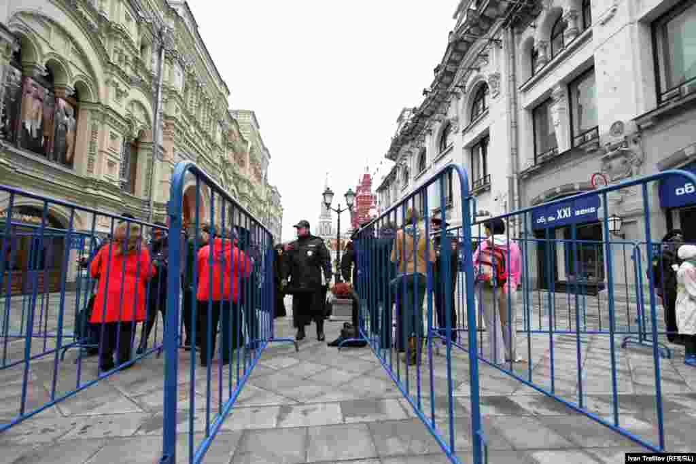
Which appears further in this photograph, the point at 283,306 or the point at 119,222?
the point at 283,306

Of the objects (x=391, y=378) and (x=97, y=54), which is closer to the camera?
(x=391, y=378)

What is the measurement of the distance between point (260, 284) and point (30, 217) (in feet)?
31.1

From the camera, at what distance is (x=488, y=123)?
47.7 feet

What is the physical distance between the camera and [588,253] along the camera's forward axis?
662 centimetres

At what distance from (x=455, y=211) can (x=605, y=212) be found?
14.8m

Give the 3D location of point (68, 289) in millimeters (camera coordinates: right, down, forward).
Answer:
(-7922, 1636, 9828)

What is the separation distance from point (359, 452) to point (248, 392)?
1374 mm

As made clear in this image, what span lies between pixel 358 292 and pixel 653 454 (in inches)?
131

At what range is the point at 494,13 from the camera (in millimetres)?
13500

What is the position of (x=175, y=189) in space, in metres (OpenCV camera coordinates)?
(-0.82, -0.20, 1.64)

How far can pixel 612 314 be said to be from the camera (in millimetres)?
2146

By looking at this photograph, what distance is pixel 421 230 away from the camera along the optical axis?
2.87 meters

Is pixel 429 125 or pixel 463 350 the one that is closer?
pixel 463 350

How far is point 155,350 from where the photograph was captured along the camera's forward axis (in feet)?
14.6

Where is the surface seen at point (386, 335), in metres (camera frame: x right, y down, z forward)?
(0.43, 1.15, 3.88)

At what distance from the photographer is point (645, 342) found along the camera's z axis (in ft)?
15.7

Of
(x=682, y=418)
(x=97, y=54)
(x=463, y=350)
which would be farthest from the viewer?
(x=97, y=54)

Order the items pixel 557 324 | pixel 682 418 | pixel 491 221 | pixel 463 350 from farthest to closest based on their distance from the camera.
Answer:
pixel 557 324, pixel 463 350, pixel 491 221, pixel 682 418

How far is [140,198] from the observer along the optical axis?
16.1 m

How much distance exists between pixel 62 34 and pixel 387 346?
544 inches

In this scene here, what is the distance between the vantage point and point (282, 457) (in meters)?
2.00

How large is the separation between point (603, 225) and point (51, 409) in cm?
427
